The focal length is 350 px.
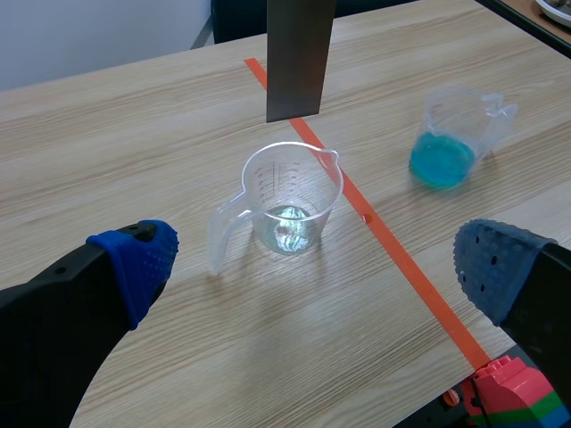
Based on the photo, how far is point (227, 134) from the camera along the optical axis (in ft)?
1.56

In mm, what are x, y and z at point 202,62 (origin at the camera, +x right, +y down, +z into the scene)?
(-138, -255, 560)

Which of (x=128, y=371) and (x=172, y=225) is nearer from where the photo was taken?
(x=128, y=371)

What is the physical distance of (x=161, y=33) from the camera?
1.28 metres

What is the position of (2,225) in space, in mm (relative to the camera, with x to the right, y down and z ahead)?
(-312, 4, 379)

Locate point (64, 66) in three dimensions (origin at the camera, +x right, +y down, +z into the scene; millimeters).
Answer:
(-575, -400, 893)

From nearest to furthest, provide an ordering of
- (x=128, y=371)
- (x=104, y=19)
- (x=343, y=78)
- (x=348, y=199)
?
1. (x=128, y=371)
2. (x=348, y=199)
3. (x=343, y=78)
4. (x=104, y=19)

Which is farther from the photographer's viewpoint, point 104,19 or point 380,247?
point 104,19

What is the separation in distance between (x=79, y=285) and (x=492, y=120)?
17.97 inches

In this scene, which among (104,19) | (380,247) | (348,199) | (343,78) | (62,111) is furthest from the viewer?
(104,19)

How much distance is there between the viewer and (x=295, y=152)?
35.4 cm

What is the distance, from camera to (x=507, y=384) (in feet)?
0.92

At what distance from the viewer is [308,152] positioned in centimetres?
35.0

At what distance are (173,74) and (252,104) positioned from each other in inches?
5.54

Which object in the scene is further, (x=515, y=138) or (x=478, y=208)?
(x=515, y=138)

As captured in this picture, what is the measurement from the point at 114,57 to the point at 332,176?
1.05 meters

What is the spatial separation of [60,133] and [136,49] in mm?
893

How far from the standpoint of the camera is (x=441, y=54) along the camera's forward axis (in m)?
0.61

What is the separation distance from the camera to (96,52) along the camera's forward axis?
100.1cm

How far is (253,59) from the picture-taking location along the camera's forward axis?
0.57 m

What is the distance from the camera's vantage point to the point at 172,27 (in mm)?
1314

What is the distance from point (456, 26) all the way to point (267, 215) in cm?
62.2

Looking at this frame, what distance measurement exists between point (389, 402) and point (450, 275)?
0.490 feet
